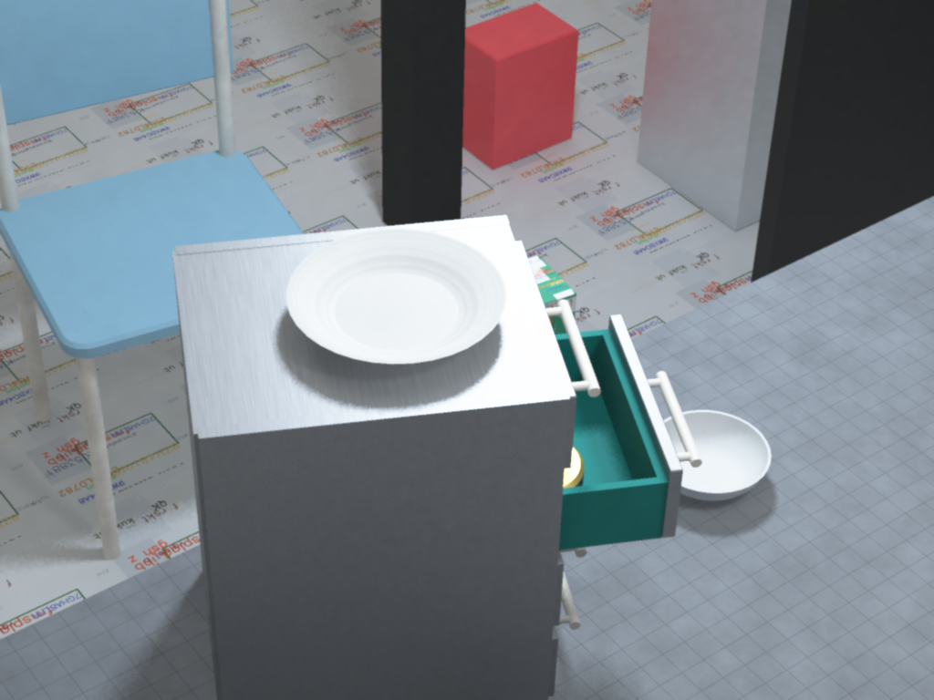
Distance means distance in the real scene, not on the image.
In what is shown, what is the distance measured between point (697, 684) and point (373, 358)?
1.766 feet

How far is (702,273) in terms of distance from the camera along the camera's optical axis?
3.828 metres

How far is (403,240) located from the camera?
1735mm

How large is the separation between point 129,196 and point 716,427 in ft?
4.501

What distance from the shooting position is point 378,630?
5.695 ft

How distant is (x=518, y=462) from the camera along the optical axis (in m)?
1.635

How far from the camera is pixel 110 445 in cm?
340.5

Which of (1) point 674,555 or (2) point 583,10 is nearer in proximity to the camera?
(1) point 674,555

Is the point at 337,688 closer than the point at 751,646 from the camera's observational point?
Yes

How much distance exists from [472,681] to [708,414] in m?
0.507

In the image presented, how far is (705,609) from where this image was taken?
198.4 cm

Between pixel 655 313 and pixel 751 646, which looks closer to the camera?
pixel 751 646

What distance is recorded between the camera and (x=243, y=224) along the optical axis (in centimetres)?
314.3

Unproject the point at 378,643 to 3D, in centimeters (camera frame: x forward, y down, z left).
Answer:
(174.6, 26.5, 8.0)

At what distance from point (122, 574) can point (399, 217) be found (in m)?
1.041

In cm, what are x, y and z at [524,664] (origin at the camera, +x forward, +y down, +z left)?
(180.3, 29.5, -5.3)

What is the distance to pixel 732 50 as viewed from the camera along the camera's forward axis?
3732 mm

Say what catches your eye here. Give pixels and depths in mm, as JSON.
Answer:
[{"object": "plate", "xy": [396, 295], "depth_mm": 1696}]
